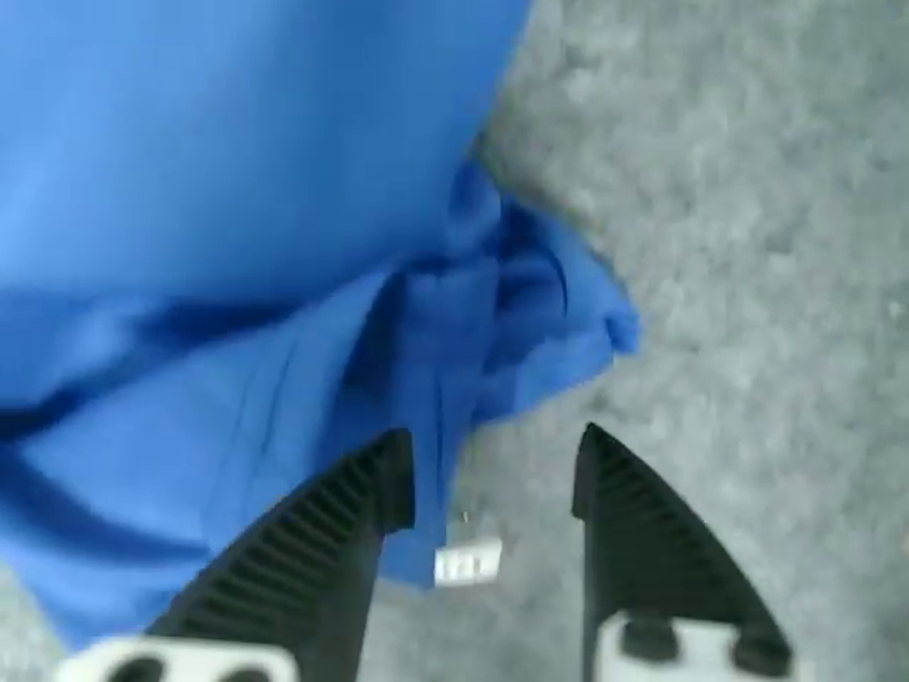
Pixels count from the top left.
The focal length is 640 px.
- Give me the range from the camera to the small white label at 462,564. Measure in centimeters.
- Close to 19.6 centimeters.
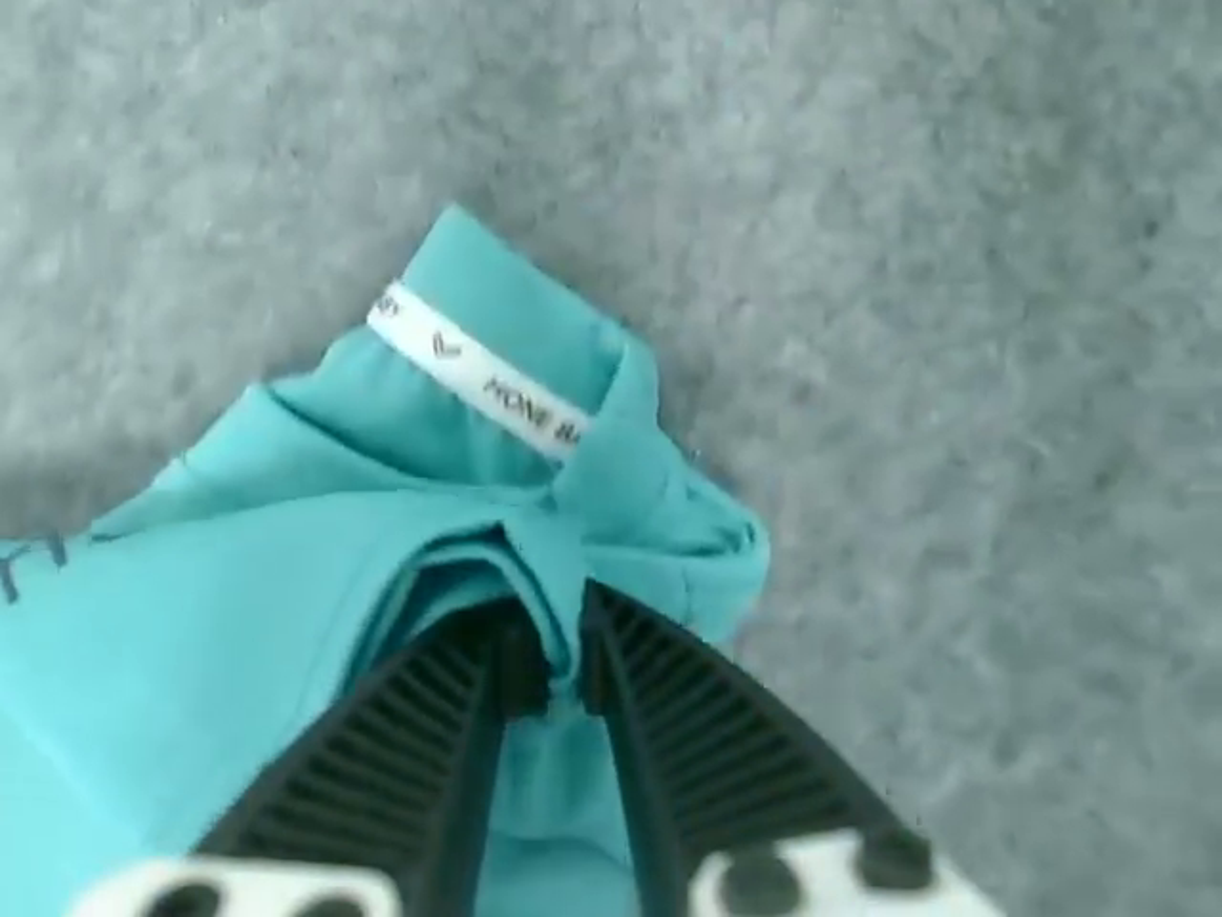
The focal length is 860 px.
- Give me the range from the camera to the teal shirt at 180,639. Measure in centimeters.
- Close to 12.3 centimeters.
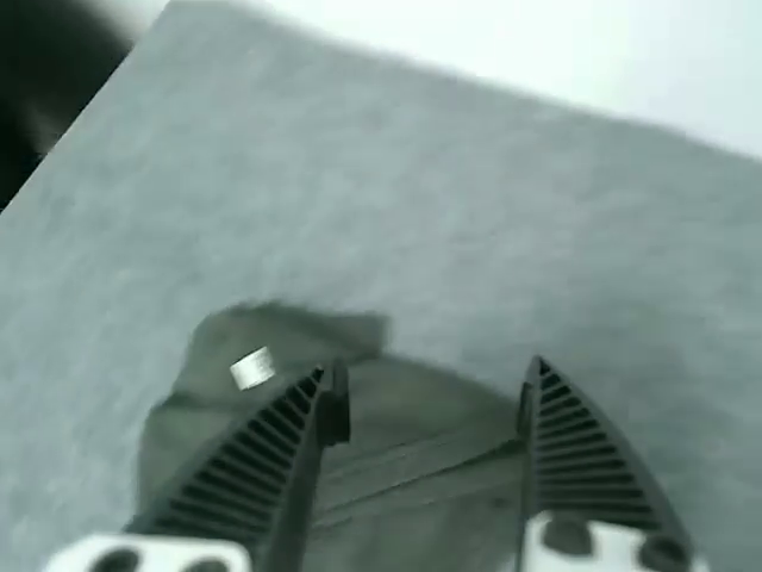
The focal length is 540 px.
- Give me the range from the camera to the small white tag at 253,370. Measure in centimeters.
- Close to 30.2 centimeters.
